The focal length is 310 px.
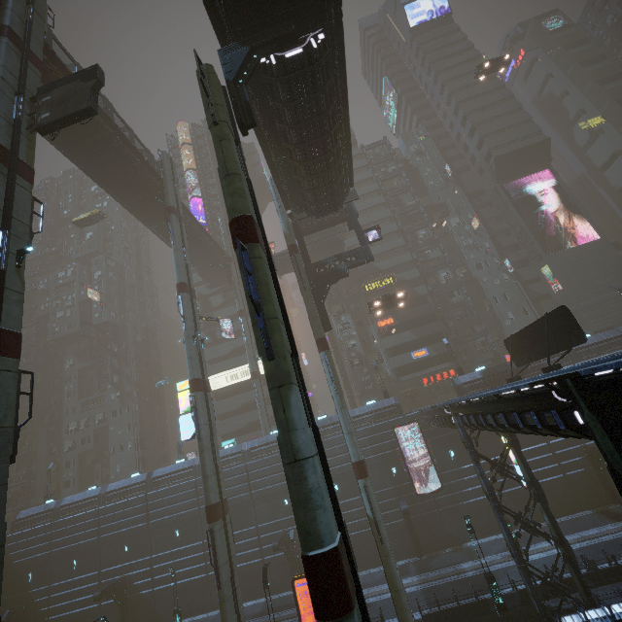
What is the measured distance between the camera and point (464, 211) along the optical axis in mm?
53469

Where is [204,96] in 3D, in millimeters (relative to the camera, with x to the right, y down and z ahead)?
(-4133, -8323, 12078)

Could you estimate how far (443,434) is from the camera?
3181cm

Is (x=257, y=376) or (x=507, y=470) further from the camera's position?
(x=257, y=376)

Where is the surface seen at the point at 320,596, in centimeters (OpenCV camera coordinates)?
(18, 571, 622)

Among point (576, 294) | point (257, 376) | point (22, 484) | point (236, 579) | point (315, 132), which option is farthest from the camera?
point (22, 484)

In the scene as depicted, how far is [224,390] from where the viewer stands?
49.5 m

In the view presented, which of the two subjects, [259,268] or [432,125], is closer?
[259,268]

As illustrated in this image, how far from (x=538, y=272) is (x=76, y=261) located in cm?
8909

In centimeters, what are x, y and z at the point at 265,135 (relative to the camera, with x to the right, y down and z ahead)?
(-276, -1070, 1897)

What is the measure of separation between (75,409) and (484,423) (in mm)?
66279

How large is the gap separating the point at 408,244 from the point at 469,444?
37342 millimetres

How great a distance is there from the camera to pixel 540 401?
9.60 m

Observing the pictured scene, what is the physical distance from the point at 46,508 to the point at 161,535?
52.4 feet

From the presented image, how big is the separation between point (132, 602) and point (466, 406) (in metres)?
39.2

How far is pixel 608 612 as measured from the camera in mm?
15609

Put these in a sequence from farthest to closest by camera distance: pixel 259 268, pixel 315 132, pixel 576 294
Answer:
pixel 576 294, pixel 315 132, pixel 259 268

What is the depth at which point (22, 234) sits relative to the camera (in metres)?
13.9

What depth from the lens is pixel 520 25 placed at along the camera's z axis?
74.6 metres

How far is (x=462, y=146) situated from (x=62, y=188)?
89.0m

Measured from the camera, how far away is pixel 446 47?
61.0 meters

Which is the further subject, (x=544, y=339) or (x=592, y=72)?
(x=592, y=72)

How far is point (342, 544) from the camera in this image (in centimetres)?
709
